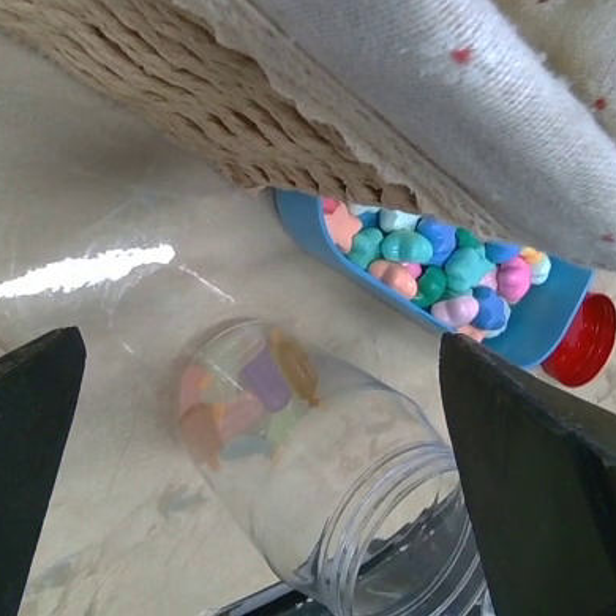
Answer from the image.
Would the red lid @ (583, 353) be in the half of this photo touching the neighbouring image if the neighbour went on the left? no
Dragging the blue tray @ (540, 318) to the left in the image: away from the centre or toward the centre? toward the centre
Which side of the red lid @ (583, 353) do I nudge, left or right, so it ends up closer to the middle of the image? right
